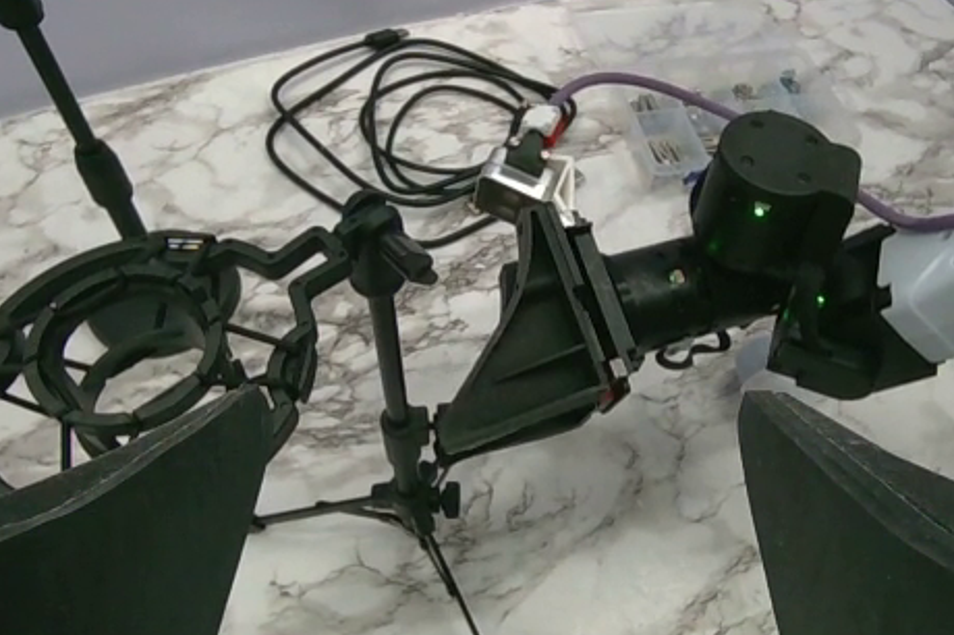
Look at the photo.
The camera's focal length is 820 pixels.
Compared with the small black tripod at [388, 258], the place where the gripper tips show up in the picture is lower.
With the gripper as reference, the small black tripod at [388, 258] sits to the left.
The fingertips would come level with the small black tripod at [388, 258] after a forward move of 4.2 in.
